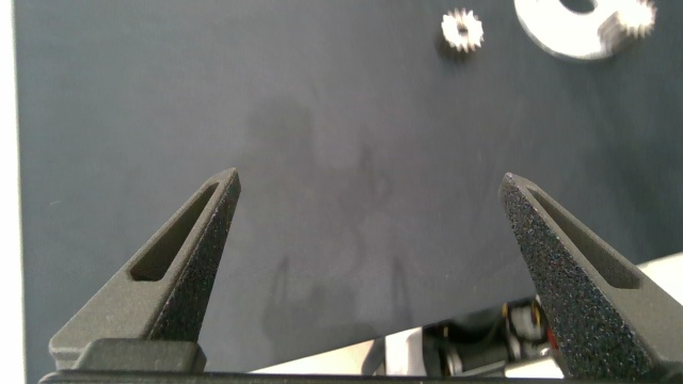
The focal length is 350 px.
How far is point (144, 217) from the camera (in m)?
0.32
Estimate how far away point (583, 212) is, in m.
0.35
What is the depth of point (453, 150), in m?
0.35
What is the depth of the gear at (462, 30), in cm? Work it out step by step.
Actual size ≈ 4.2 cm
Endpoints: (443, 30), (482, 30)
Size in pixels = 482 - 443 = 39 px
Depth = focal length · actual size / size in pixels = 350 · 4.2 / 39 = 37.7 cm
